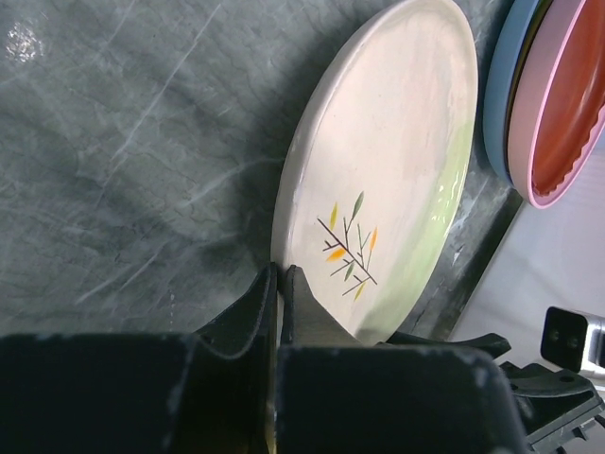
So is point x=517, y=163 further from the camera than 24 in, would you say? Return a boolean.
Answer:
false
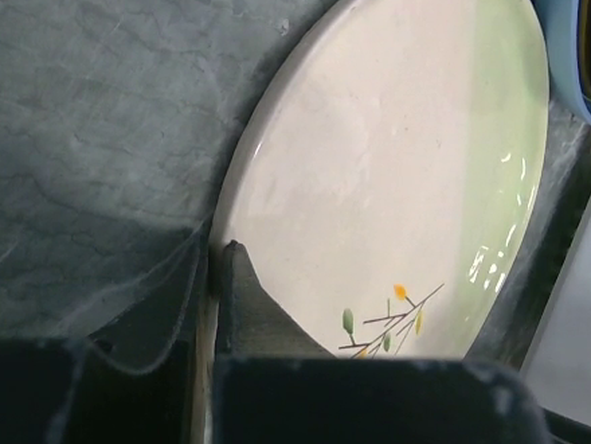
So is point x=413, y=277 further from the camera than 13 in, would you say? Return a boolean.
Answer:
false
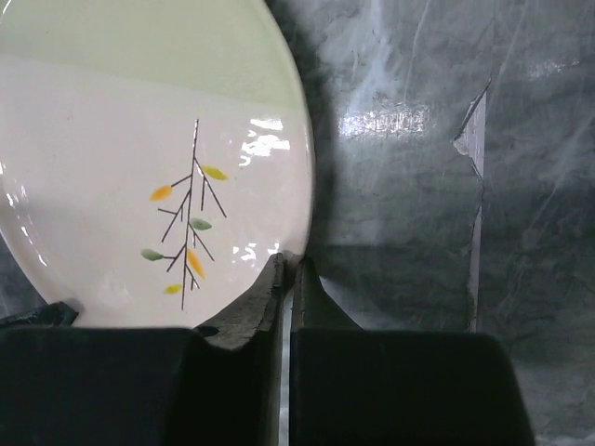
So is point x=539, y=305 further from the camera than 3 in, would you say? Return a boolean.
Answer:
true
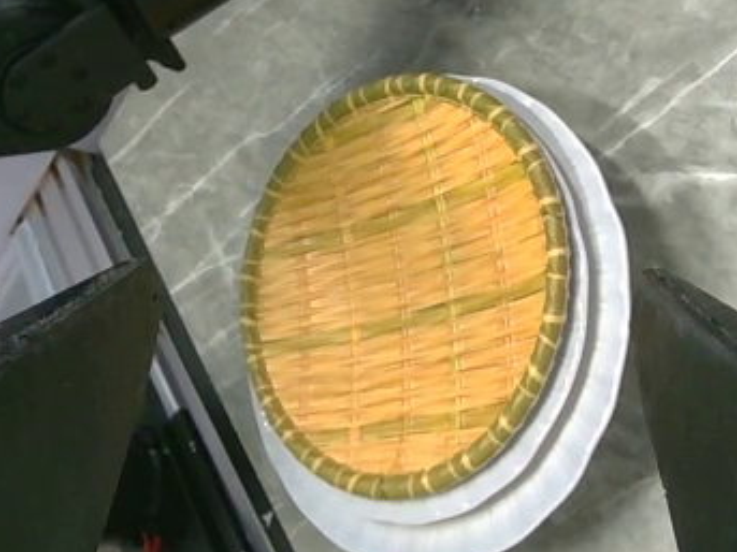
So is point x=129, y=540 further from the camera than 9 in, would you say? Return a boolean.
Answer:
true
